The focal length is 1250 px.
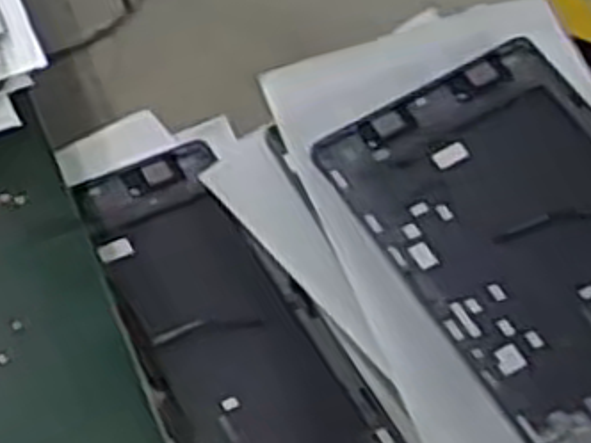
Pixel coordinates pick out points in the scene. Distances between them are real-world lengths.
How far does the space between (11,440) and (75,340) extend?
5.2cm

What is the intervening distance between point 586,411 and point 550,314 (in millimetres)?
60

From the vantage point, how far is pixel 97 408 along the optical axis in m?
0.54

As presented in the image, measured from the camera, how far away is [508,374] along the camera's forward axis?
728mm

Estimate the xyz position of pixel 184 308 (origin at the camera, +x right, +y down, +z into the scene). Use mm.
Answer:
(-65, 51, 738)

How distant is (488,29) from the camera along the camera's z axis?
83.5 cm

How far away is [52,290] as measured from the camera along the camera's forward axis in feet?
1.84

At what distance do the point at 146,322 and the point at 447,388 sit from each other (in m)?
0.17

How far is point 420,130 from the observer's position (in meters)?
0.80

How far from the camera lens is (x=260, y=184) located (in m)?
0.78

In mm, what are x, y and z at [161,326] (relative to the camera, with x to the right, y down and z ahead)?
(-79, 62, 734)

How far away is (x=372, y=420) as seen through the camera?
0.74m

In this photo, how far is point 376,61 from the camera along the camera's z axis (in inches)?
32.82

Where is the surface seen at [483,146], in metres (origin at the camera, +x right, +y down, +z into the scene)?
(0.115, -0.047, 0.796)

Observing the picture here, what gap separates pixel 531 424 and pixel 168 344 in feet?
0.68

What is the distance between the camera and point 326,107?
80.7cm

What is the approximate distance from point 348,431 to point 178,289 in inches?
5.08

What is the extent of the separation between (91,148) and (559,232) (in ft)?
0.95
